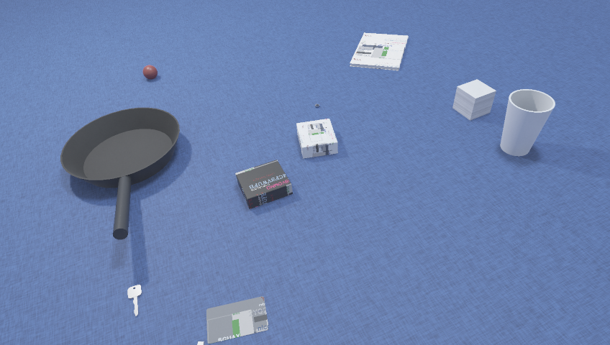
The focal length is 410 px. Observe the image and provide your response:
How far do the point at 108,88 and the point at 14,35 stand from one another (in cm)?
62.7

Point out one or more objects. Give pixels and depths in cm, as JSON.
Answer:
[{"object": "book", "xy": [380, 52], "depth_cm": 112.5}, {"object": "box", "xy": [264, 184], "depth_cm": 74.6}, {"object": "ball", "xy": [149, 72], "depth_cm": 109.4}, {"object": "cup", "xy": [524, 121], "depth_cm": 73.2}]

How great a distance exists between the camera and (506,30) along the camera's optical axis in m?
1.186

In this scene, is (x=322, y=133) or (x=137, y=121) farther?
(x=137, y=121)

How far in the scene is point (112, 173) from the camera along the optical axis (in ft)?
2.738

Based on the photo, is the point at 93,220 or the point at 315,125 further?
the point at 315,125

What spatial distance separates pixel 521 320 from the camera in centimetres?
55.6

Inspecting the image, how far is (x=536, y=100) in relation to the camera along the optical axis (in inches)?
30.13

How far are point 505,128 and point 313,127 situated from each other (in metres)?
0.372

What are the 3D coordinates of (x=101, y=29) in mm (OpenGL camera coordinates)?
(-701, 491, -1401)

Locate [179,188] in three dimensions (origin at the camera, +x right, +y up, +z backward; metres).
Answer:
(-0.244, -0.032, -0.794)

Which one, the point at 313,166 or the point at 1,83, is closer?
the point at 313,166

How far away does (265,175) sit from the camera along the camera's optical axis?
765 mm

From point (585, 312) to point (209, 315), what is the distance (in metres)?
0.523

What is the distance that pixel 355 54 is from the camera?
112.2 cm

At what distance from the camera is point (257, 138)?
2.932 feet

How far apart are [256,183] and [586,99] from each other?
0.761m

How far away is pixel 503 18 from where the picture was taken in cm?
124.7
